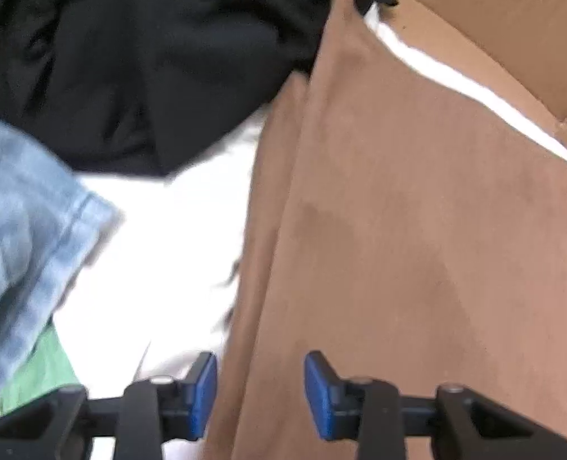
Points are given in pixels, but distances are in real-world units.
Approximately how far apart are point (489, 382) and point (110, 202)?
24.8 centimetres

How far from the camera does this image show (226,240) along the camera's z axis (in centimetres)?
20.2

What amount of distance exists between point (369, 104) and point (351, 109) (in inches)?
0.73

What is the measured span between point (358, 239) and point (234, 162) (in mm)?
79

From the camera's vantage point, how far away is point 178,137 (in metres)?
0.196

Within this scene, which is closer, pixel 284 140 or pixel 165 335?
pixel 165 335

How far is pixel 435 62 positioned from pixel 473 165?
125mm

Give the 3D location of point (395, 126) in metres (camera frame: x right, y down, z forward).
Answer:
(0.076, -0.071, 0.272)

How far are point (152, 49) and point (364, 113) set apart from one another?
139 millimetres

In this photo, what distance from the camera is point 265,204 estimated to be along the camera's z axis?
0.681 feet

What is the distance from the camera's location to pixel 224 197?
0.686 feet

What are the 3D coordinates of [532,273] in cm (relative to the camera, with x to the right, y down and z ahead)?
(20.0, 3.0, 29.2)

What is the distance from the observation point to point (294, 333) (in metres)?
0.197

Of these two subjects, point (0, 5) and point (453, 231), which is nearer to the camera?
point (0, 5)

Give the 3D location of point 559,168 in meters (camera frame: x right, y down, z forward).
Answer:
(0.286, -0.069, 0.361)

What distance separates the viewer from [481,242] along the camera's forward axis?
0.277 meters

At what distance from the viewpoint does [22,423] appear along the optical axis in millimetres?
70

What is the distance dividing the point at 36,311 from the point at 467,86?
0.398 metres

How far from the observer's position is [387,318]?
0.722ft

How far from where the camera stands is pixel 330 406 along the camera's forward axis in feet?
0.326

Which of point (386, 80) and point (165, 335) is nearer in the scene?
point (165, 335)
